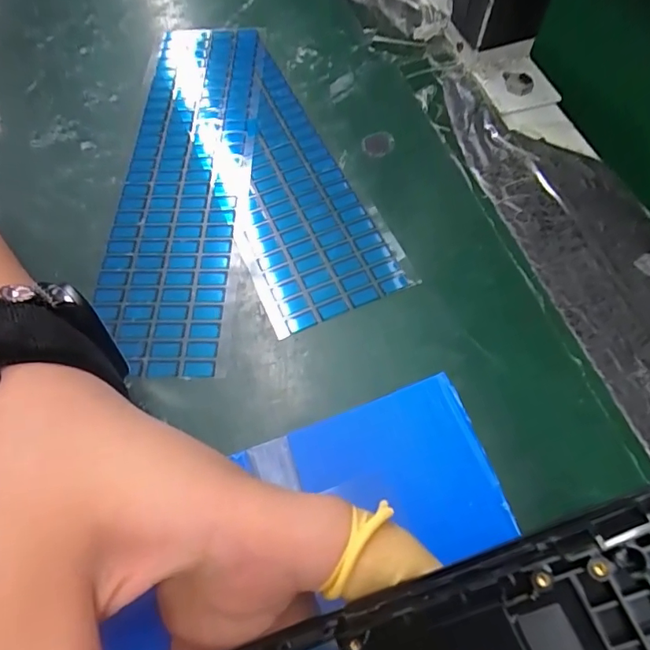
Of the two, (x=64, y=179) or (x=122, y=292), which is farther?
(x=64, y=179)

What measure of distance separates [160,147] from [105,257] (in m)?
0.08

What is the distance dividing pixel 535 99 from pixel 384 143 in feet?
0.32

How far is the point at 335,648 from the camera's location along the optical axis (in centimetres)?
9.9

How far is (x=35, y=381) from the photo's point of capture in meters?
0.14

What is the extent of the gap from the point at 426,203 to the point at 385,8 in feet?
0.59

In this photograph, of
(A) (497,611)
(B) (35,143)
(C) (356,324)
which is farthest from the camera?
(B) (35,143)

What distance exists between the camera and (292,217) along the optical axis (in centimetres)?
25.8

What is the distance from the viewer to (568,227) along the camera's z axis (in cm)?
25.0

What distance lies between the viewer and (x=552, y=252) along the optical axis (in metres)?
0.24

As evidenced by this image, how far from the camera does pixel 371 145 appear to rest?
0.28 meters

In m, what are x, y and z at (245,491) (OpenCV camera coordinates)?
(-0.018, 0.037, 0.110)

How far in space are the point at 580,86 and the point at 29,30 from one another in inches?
18.28

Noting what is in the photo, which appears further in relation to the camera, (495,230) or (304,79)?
(304,79)

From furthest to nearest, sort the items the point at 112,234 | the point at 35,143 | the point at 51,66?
the point at 51,66, the point at 35,143, the point at 112,234

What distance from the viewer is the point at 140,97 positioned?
305mm

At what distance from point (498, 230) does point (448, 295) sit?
4.8cm

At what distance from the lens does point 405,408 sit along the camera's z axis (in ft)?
0.66

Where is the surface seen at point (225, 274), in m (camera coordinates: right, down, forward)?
(-0.049, -0.025, 0.242)

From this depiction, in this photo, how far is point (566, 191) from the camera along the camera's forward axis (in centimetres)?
26.1

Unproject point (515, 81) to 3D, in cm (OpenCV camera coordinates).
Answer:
(11.6, -14.9, 30.1)
